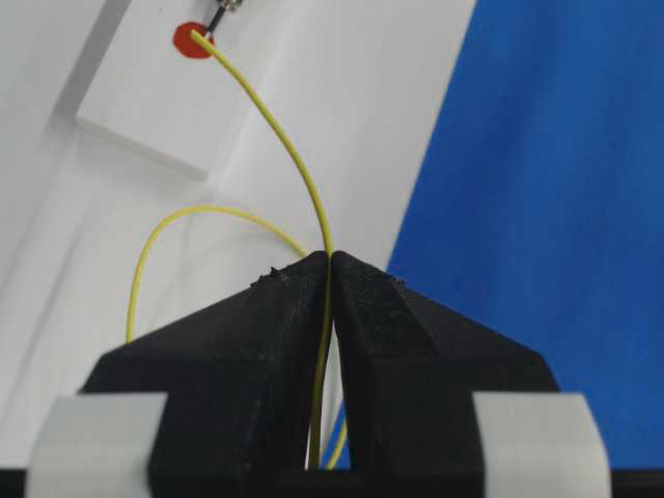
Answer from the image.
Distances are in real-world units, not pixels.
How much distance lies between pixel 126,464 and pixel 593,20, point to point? about 0.368 meters
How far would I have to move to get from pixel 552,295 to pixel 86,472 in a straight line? about 0.300 meters
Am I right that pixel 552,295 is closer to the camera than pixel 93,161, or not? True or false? false
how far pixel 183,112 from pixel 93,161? about 0.044 meters
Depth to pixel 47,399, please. about 0.256 meters
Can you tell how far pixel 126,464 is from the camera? about 0.062 meters
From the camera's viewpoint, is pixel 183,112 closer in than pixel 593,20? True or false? true
